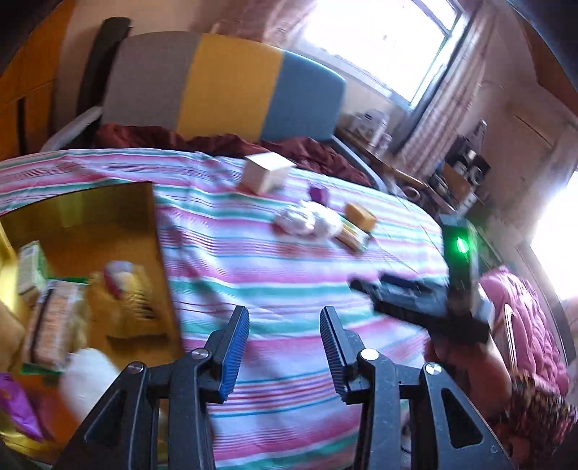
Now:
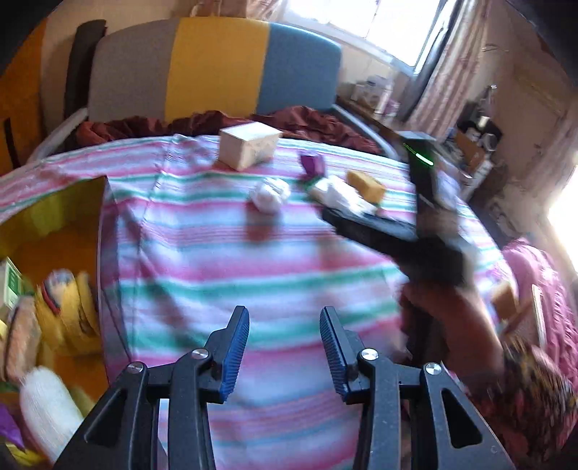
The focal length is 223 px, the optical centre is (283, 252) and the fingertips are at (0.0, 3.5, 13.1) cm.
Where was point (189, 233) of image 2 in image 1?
[224, 243]
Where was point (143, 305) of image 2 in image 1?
[191, 299]
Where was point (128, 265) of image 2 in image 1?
[172, 265]
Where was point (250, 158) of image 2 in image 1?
[268, 185]
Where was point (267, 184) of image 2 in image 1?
[295, 212]
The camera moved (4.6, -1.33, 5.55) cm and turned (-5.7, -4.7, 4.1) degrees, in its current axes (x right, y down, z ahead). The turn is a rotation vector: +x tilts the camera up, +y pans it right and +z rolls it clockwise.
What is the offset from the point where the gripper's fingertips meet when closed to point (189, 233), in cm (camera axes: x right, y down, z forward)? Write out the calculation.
In image 1: (224, 243)
Lens distortion: too large to triangulate
Depth by eye ≈ 21.8 cm
Right of the camera ≈ -9.8 cm
Down from the camera ≈ -2.0 cm
From the fingertips = (right, down, depth) − fingertips = (-9.8, -2.0, 21.8) − (0.0, 3.5, 13.1) = (-9.8, -5.5, 8.7) cm
Between the fingers? no
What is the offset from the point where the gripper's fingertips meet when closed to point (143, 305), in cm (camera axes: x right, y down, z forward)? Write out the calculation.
In image 1: (191, 299)
Lens distortion: too large to triangulate
Depth by eye ≈ 15.6 cm
Right of the camera ≈ -11.8 cm
Down from the camera ≈ 4.4 cm
From the fingertips = (right, down, depth) − fingertips = (-11.8, 4.4, 15.6) − (0.0, 3.5, 13.1) = (-11.8, 0.9, 2.5) cm
Between the fingers? no
